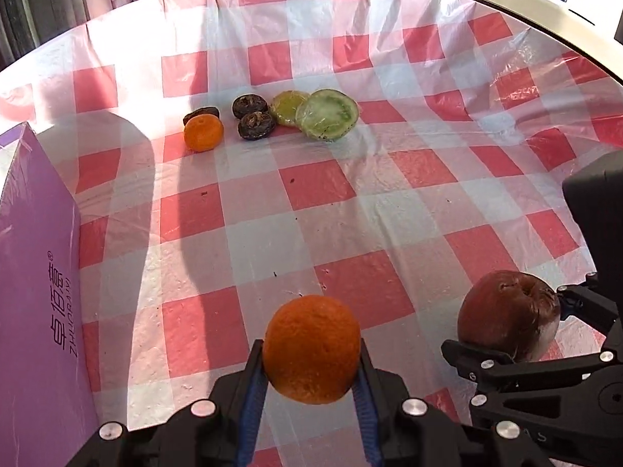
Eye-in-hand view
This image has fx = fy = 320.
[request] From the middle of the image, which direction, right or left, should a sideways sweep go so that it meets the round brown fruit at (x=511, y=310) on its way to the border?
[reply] right
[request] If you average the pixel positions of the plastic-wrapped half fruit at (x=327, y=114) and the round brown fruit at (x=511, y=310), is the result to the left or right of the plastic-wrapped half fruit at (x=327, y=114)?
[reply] right
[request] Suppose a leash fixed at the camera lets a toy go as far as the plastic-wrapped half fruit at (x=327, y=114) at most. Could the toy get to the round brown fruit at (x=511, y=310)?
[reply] yes
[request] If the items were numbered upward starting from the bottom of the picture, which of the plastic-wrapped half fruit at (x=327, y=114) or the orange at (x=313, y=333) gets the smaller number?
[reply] the orange
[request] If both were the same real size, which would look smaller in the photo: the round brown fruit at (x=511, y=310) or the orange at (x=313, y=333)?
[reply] the round brown fruit
